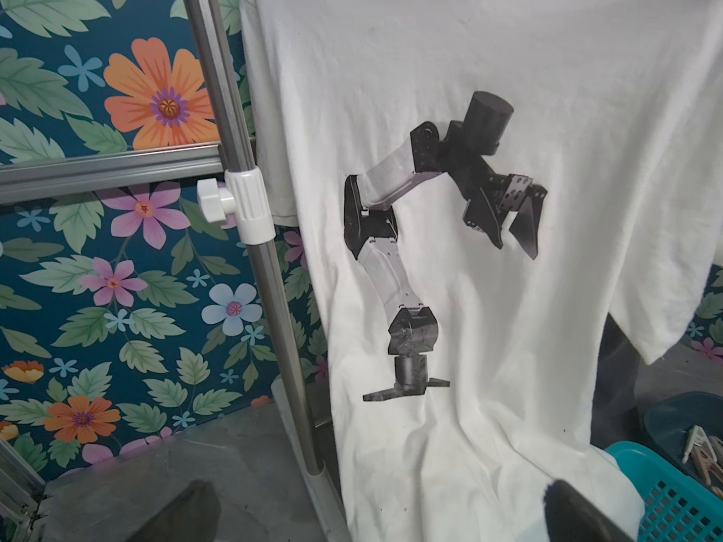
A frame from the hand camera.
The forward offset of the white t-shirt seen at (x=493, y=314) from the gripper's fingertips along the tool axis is 302 mm.
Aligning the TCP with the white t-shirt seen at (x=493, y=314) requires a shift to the right.
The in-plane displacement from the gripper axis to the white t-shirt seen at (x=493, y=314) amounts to 132 mm right and 108 mm down.
